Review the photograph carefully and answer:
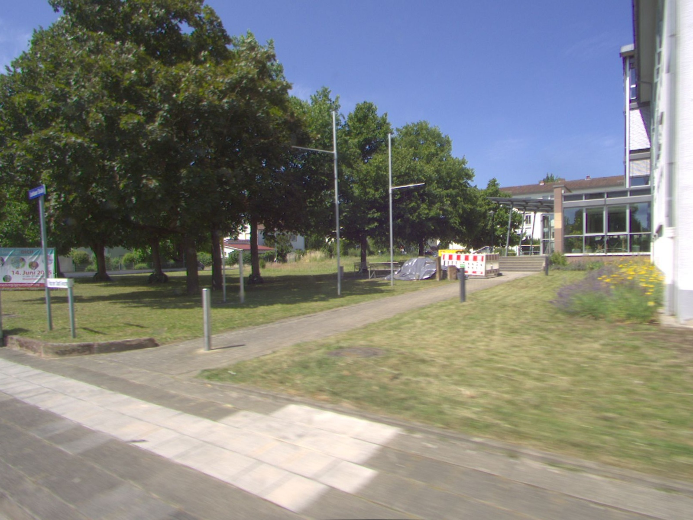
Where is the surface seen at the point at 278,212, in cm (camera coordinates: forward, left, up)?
(1929, 299, 204)

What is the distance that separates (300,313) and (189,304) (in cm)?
376

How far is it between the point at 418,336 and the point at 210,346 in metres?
3.19

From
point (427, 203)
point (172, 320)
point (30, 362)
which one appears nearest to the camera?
point (30, 362)

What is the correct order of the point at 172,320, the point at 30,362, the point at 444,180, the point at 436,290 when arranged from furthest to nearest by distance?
the point at 444,180
the point at 436,290
the point at 172,320
the point at 30,362

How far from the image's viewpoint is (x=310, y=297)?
554 inches

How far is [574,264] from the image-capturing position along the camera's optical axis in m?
22.8

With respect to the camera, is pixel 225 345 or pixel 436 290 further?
pixel 436 290

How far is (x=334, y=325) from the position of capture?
854 cm

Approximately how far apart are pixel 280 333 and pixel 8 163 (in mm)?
10091

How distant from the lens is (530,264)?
24.0 meters

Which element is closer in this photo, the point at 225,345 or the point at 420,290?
the point at 225,345

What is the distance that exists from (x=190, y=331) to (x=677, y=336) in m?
7.79

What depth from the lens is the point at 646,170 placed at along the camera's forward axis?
2487 centimetres

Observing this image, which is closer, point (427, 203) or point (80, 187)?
point (80, 187)

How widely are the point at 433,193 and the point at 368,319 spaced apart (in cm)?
2451

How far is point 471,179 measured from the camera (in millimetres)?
40991

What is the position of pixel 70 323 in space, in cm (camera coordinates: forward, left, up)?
(870, 540, -121)

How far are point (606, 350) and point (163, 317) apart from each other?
849 centimetres

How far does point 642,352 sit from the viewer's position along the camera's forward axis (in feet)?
16.3

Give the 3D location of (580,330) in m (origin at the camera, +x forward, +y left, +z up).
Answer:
(6.05, -3.46, -1.00)

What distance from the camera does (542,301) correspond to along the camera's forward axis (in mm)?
10090

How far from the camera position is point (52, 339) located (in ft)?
23.8
